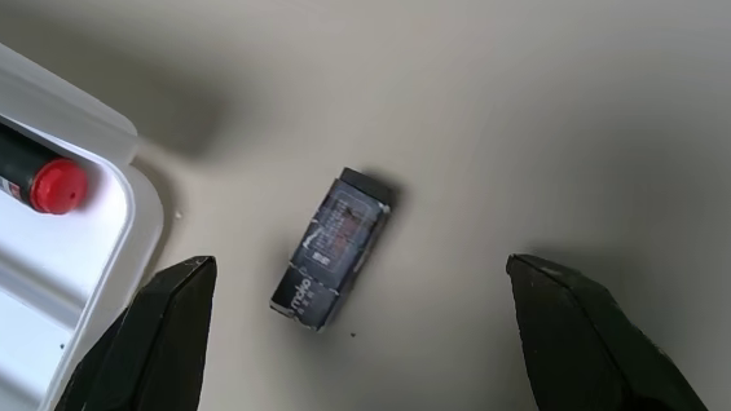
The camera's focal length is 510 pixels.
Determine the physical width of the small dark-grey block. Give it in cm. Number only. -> 1.8
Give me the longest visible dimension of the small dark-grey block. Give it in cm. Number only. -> 4.2
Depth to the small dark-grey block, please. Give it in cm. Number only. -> 13.3
